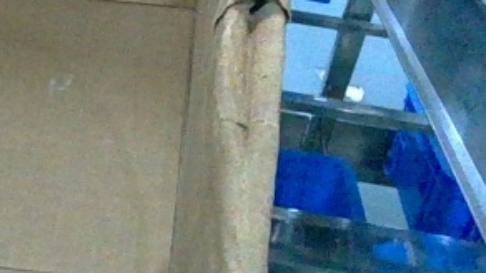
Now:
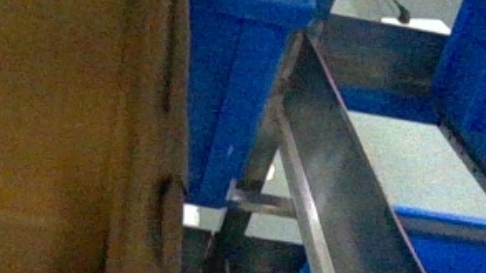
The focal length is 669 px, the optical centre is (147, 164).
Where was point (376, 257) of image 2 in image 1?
[448, 14]
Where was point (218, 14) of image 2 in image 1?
out of view
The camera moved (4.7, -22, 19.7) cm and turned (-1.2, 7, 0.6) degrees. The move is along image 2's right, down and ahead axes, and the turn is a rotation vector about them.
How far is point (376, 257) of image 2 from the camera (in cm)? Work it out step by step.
Same point in image 1: (448, 14)
Lens distortion: small
With the camera's turn undone = (448, 14) rotated by (1.2, -7, -0.6) degrees = (354, 4)
Parallax in y = 4 - 257 = -253 px
Pixels from centre = 4 - 164 = -160 px
Depth = (focal length * move down - pixels from centre * move ahead) / parallax = (669 * (-22) - (-160) * 19.7) / (-253) = (-14718 - (-3152)) / (-253) = -11566 / (-253) = 45.7 cm
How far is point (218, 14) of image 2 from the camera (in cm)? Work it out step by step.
Same point in image 1: out of view, so can't triangulate
Estimated depth: about 41.5 cm
